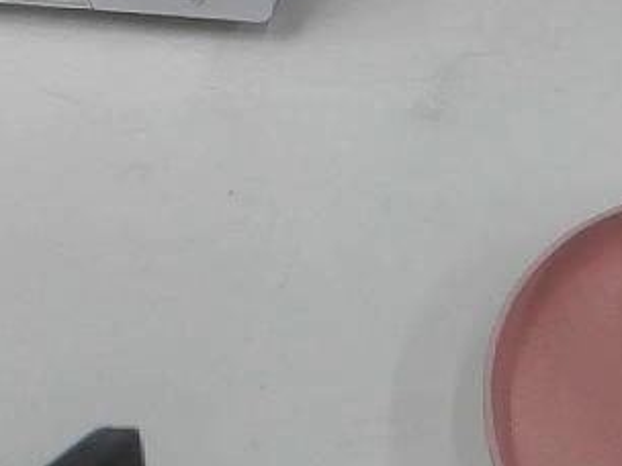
From the pink plate at <604, 397>, how far is the point at <240, 43>? No need to be exact.
Answer:
approx. 27 cm
From the point at <524, 254>, how far is the point at <162, 52>? No need to be exact.
Answer:
approx. 22 cm
From the point at <84, 213>, how far is the point at <524, 368>? No need to be exact.
Answer:
approx. 21 cm
From the point at <230, 211>, how far is the point at <332, 287>? No need to be exact.
Answer:
approx. 6 cm
Is the pink plate at <604, 397> out past 20 cm from the camera? Reply YES or NO.
Answer:
YES
In this image, which is closer: the point at <162, 52> or the point at <524, 368>?
Answer:
the point at <524, 368>
How far back from the lens is the point at <240, 43>? No need to be exact.
Answer:
approx. 54 cm
